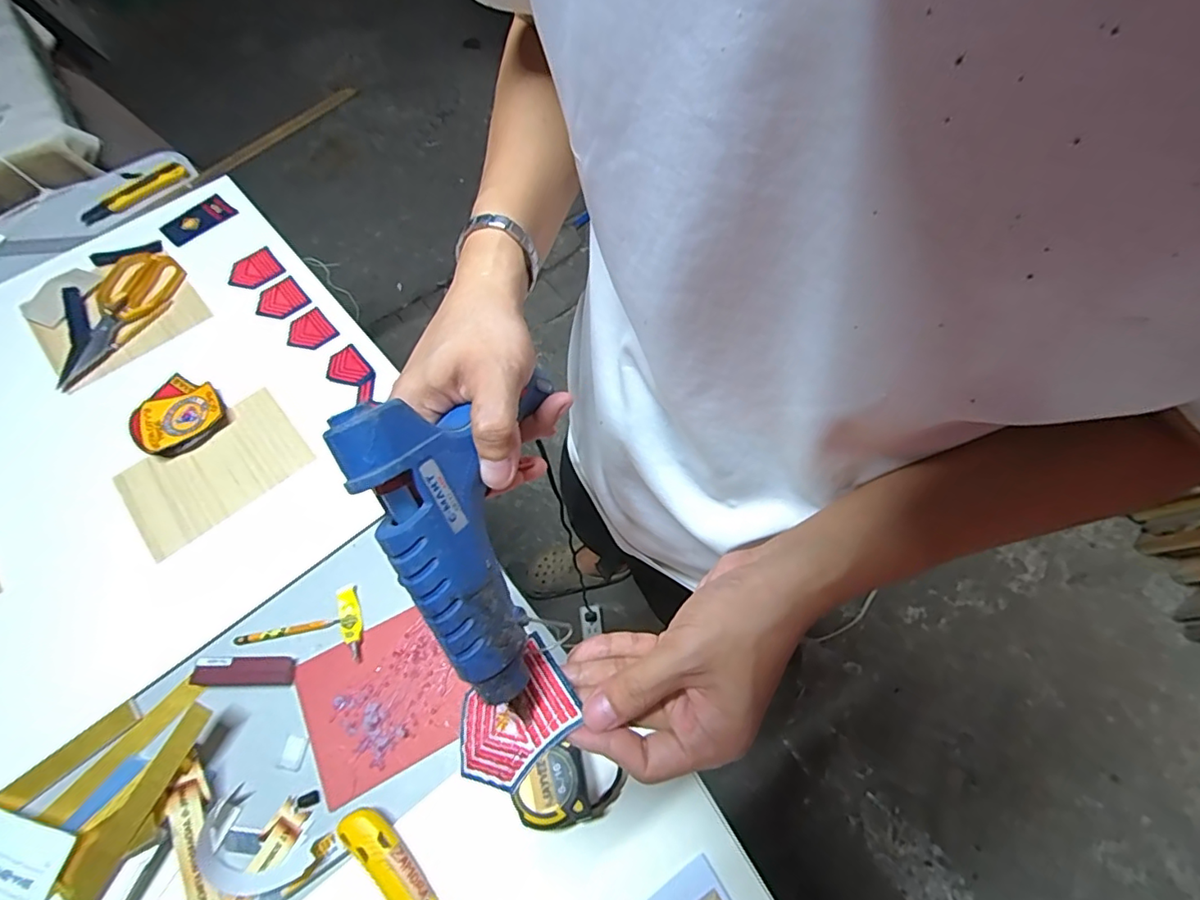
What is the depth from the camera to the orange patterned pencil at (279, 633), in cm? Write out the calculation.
Edge pixels: (233, 642), (338, 621)
Real span across the view ≈ 11.1 cm
Span in pixels = √((338 - 233)² + (642 - 621)²) = 107 px
Focal length ≈ 560 px
Depth = focal length · real span / span in pixels = 560 · 11.1 / 107 = 58.1 cm
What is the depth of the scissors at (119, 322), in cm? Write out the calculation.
Edge pixels: (58, 381), (185, 273)
Real span across the view ≈ 22.9 cm
Span in pixels = √((185 - 58)² + (381 - 273)²) = 167 px
Depth = focal length · real span / span in pixels = 560 · 22.9 / 167 = 76.8 cm
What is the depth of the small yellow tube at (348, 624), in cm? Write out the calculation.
Edge pixels: (345, 586), (357, 662)
Real span across the view ≈ 8.1 cm
Span in pixels = √((357 - 345)² + (662 - 586)²) = 77 px
Depth = focal length · real span / span in pixels = 560 · 8.1 / 77 = 58.9 cm
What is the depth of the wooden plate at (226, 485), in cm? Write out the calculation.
Edge pixels: (132, 521), (290, 423)
Real span across the view ≈ 22.1 cm
Span in pixels = √((290 - 132)² + (521 - 423)²) = 186 px
Depth = focal length · real span / span in pixels = 560 · 22.1 / 186 = 66.5 cm
